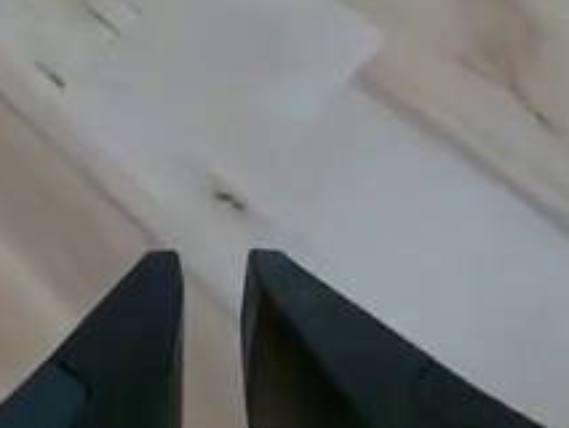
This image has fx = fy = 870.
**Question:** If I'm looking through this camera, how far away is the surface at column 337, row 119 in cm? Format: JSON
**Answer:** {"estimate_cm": 26.9}

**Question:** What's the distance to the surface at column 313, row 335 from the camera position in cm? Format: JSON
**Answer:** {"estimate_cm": 8.3}

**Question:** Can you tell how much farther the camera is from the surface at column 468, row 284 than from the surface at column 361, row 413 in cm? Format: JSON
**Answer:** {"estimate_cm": 17.8}

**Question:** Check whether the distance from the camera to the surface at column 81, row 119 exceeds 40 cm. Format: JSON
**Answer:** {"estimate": false}

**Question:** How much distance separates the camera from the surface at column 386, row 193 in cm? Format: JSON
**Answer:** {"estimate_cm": 25.9}

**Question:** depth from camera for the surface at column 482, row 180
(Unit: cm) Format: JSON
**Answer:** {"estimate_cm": 25.8}

